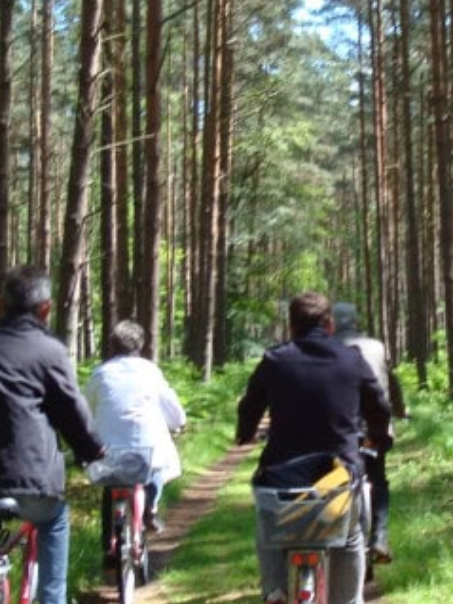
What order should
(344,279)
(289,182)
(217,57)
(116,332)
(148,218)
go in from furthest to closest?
1. (344,279)
2. (289,182)
3. (217,57)
4. (148,218)
5. (116,332)

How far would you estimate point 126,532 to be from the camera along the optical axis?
7.88 meters

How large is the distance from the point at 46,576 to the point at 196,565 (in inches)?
149

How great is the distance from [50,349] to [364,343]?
342cm

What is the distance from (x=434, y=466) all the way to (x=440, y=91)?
10.2 meters

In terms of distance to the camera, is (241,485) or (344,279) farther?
(344,279)

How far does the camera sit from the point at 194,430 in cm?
1859

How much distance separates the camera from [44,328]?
18.0 ft

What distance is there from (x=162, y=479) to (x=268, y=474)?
329 centimetres

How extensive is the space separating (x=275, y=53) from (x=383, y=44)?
372cm

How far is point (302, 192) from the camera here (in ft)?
130

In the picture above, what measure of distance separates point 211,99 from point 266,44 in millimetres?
7944

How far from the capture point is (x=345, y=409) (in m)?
5.54

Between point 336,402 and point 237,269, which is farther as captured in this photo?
point 237,269

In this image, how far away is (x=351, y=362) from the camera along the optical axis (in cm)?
564

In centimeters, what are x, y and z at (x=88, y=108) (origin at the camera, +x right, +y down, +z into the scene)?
(-141, -198, 1169)

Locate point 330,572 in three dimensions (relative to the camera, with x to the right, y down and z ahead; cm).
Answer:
(53, 139, 567)

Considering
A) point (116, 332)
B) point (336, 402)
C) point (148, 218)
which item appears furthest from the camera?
point (148, 218)

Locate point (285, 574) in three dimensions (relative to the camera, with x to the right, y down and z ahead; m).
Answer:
(0.29, 1.33, 5.39)

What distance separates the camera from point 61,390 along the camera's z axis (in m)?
5.28

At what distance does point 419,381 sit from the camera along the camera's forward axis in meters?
28.2

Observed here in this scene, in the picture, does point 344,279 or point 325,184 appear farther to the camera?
point 344,279

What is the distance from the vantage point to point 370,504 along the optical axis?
782cm
